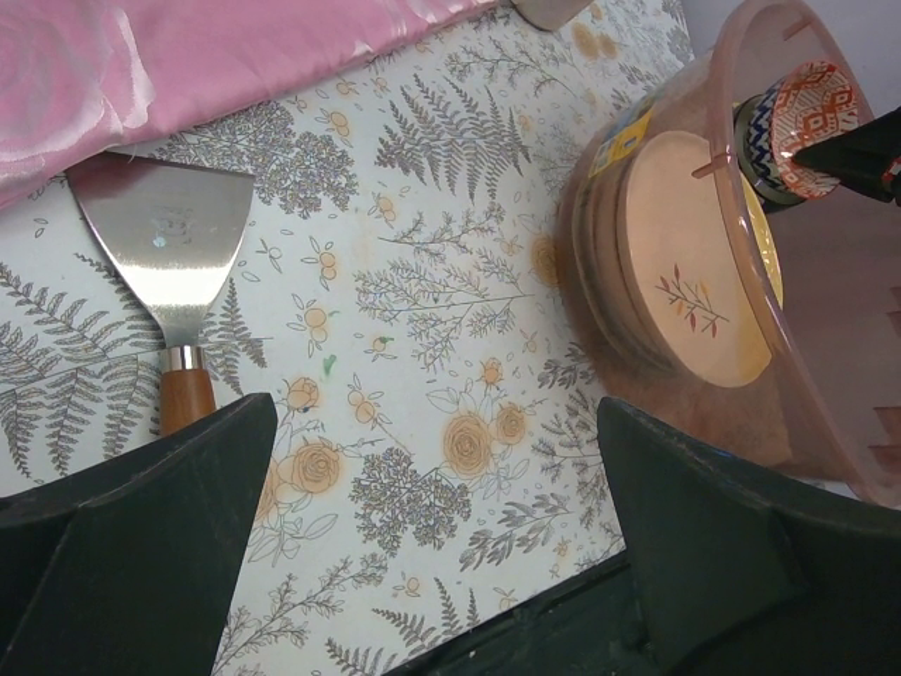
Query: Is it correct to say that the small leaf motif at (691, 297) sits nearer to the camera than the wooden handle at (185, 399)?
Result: no
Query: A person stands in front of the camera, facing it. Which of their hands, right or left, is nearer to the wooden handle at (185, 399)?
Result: right
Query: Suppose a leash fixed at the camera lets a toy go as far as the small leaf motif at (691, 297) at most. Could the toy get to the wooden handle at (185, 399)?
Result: yes
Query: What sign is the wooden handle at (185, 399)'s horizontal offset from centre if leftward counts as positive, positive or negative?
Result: positive
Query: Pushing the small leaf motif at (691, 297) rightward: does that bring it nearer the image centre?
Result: no
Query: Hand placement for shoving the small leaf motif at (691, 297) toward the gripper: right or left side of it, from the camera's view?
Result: right
